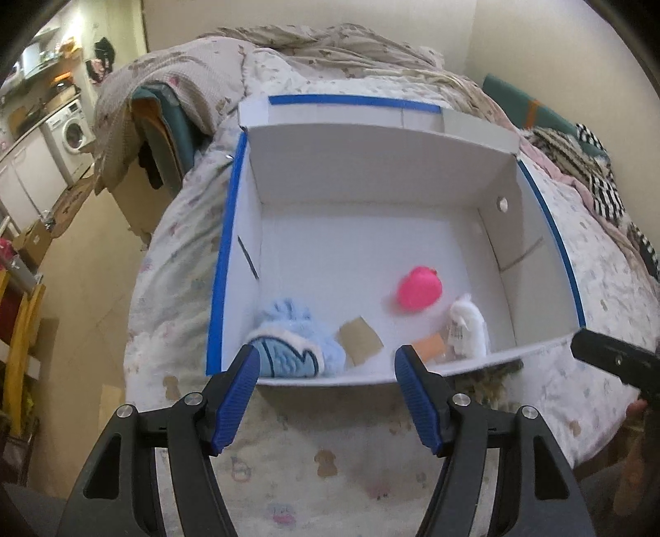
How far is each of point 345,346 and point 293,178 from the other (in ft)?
0.65

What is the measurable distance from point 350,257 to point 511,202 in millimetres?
235

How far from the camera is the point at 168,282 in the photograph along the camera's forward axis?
11.13 inches

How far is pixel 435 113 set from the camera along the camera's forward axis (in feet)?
1.30

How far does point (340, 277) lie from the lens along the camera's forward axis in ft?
0.94

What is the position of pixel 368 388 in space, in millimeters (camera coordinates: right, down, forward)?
(40, 106, 233)

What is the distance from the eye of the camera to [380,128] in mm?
219

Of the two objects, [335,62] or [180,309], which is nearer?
[180,309]

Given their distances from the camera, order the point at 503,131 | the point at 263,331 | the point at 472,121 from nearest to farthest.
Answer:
1. the point at 263,331
2. the point at 503,131
3. the point at 472,121

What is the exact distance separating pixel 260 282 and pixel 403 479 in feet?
0.84

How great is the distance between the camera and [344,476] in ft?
0.60

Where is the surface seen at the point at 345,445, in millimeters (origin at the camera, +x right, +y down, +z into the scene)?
(17, 153, 201)

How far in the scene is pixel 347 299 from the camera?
275 millimetres

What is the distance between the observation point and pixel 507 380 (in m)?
0.23

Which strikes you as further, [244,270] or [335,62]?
[335,62]

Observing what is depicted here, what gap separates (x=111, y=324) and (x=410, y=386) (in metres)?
1.11

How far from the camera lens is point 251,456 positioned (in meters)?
0.19

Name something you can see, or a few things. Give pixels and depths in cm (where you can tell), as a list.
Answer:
- pink toy (418,287): 24.6 cm
- light blue plush (295,345): 18.3 cm
- floor (82,289)
- white cardboard box (371,169): 27.3 cm
- white plush (468,326): 23.1 cm
